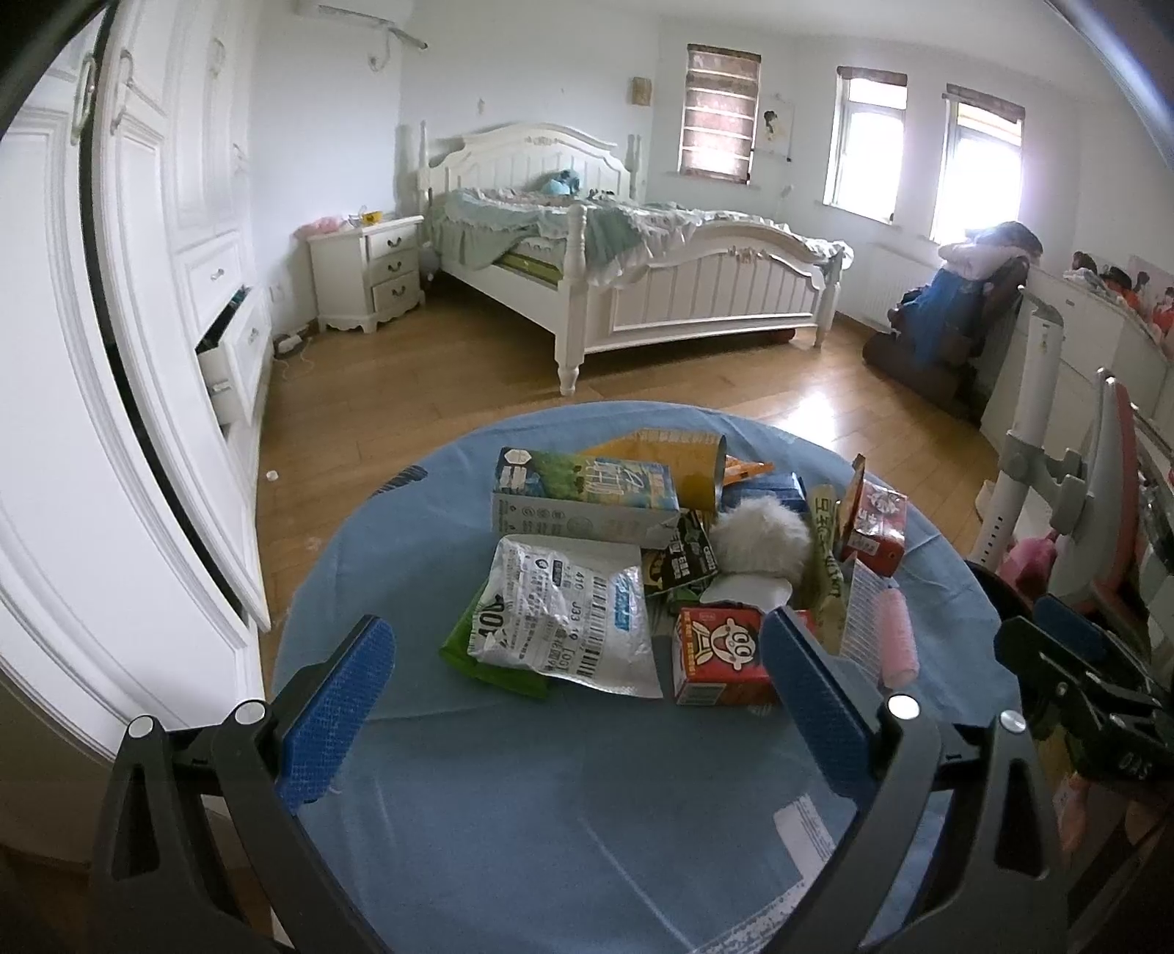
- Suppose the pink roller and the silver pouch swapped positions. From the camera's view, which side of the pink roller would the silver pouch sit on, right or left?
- Right
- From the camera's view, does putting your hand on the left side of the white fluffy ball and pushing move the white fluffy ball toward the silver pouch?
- No
